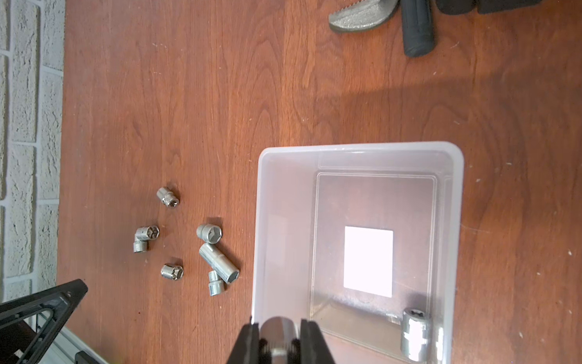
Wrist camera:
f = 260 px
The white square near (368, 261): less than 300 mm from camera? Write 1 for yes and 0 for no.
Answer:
1
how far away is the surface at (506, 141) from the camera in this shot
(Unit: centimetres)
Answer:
About 16.6 cm.
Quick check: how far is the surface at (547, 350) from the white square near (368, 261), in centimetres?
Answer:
About 10.5 cm.
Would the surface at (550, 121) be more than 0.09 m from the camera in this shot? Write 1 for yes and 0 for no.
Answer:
1
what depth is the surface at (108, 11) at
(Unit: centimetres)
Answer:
About 45.0 cm.
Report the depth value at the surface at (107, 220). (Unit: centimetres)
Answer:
About 42.1 cm.
